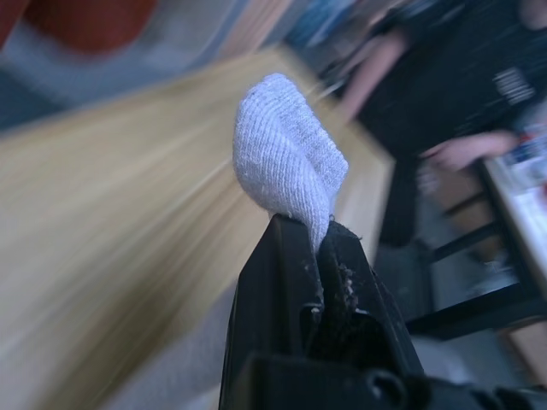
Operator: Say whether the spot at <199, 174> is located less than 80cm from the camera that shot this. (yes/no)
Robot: yes
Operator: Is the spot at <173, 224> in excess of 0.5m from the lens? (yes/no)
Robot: no
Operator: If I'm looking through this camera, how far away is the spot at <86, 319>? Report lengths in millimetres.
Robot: around 207mm
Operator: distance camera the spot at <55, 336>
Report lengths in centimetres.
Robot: around 19.4cm
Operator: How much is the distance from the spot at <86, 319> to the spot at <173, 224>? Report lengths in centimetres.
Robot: around 10.6cm
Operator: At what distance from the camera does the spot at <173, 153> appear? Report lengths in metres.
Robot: around 0.355m
